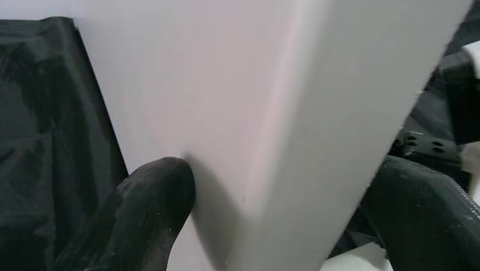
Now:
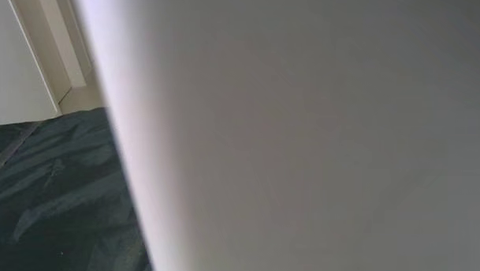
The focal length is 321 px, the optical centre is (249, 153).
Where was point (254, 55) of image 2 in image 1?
out of view
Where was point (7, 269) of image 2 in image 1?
out of view
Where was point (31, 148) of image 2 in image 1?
out of view
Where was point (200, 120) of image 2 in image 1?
out of view
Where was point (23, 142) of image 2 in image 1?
out of view
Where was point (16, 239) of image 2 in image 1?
out of view
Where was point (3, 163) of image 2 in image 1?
out of view
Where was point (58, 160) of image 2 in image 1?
out of view
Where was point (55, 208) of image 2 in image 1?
out of view
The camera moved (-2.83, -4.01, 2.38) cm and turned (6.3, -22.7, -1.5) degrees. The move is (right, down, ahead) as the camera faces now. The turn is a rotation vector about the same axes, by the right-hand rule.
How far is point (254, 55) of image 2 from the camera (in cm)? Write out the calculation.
Match in image 1: out of view, so can't triangulate
Estimated depth ~ 4.9 cm
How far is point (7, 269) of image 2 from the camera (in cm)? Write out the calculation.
Match in image 1: out of view, so can't triangulate
Estimated depth ~ 24.2 cm
